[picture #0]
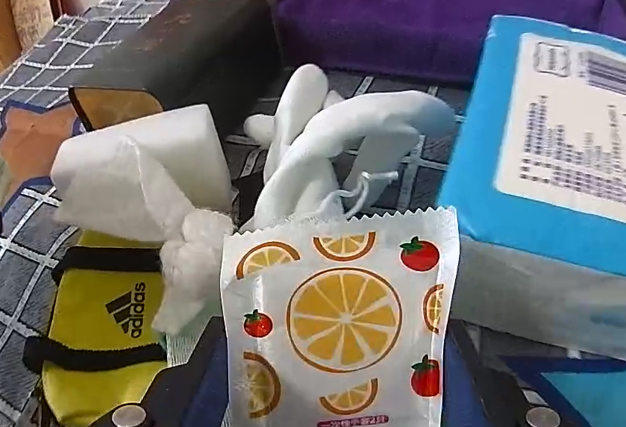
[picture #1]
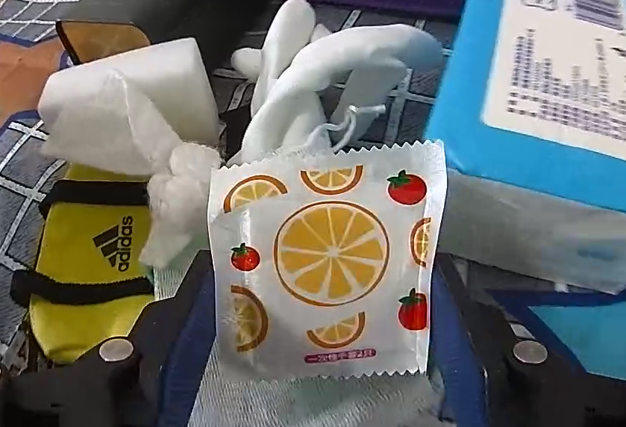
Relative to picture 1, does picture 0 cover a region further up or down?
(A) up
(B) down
A
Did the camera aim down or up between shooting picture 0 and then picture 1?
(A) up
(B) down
B
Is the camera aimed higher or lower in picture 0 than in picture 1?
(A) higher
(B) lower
A
